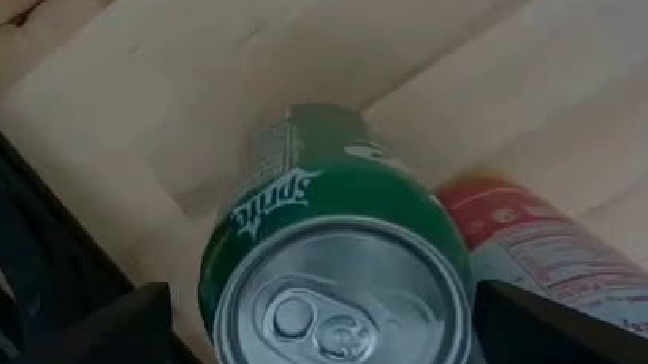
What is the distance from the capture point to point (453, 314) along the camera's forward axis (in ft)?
0.37

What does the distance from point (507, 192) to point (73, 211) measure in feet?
0.61

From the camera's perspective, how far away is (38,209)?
0.20 m

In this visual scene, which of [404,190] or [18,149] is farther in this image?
[18,149]

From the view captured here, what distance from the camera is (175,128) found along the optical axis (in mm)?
217

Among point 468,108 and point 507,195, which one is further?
point 468,108

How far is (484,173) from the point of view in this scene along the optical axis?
23.7 centimetres

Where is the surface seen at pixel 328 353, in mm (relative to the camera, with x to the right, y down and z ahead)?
(1, 38, 112)

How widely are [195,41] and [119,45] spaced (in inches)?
1.22

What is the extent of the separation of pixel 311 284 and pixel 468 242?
92 millimetres

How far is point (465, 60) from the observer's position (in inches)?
8.69

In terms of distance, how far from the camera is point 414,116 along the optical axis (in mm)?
226

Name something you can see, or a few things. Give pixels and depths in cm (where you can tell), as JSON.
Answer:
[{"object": "red band", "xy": [496, 211]}, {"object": "green can", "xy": [339, 284], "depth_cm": 10.8}]

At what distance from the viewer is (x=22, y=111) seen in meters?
0.21

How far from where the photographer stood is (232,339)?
0.11 m

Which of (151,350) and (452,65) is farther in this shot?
(452,65)

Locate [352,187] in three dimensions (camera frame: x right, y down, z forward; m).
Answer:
(0.006, 0.001, 0.112)

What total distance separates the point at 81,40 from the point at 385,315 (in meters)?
0.17
